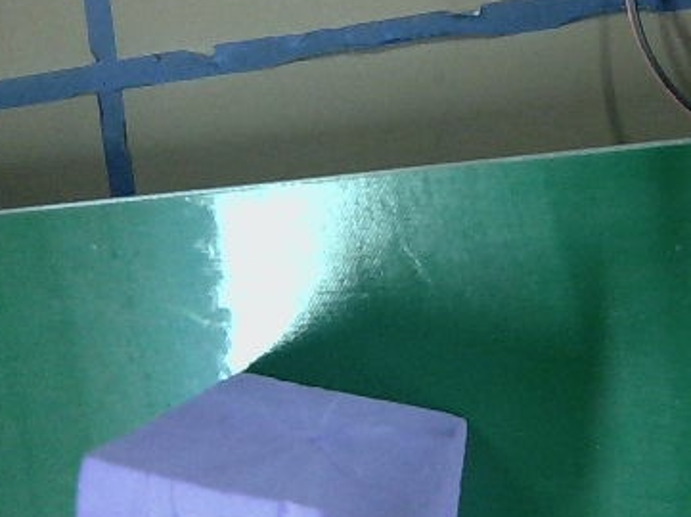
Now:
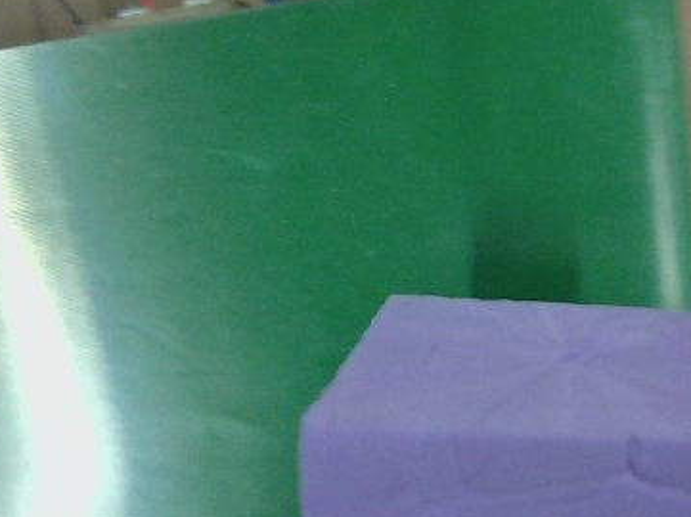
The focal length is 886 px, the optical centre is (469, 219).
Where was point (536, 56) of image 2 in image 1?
out of view
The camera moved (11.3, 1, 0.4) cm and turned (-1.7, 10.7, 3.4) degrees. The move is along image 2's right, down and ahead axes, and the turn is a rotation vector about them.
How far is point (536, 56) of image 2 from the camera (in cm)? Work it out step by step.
Same point in image 1: out of view, so can't triangulate
Depth: about 17.8 cm
